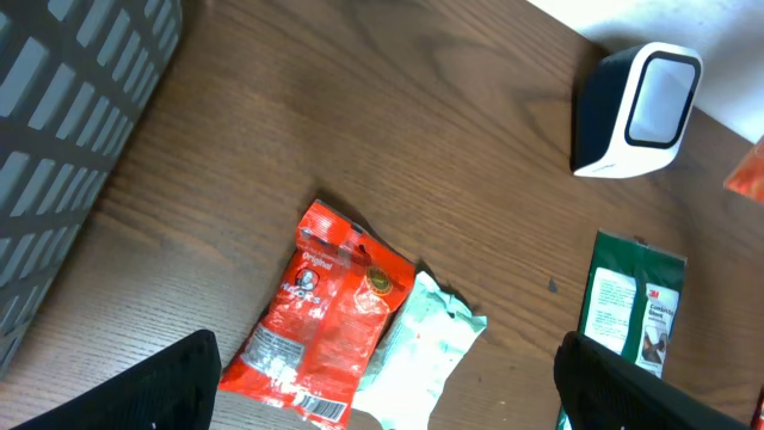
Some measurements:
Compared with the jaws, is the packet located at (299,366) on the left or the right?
It's left for the packet located at (299,366).
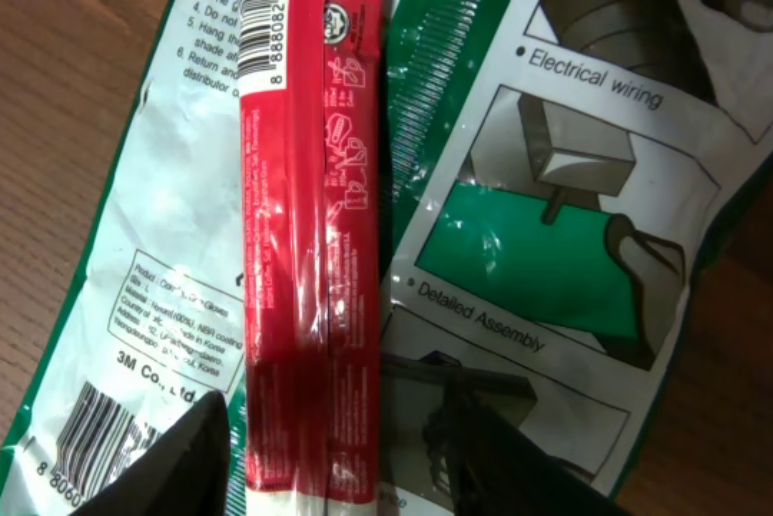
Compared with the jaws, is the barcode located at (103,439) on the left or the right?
It's left for the barcode located at (103,439).
